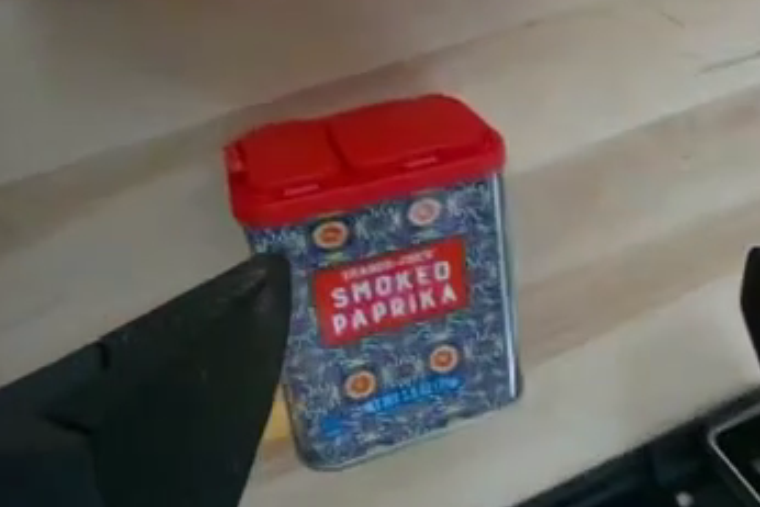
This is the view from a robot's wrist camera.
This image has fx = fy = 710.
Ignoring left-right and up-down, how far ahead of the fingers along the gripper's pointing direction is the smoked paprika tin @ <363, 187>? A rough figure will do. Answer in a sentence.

The fingertips would come level with the smoked paprika tin @ <363, 187> after a forward move of 5 cm.

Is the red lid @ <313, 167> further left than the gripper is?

Yep

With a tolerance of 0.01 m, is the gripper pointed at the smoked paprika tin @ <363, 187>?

Nope

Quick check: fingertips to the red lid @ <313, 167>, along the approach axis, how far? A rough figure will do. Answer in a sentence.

The remaining forward travel before the fingers are even with the red lid @ <313, 167> is 6 cm.

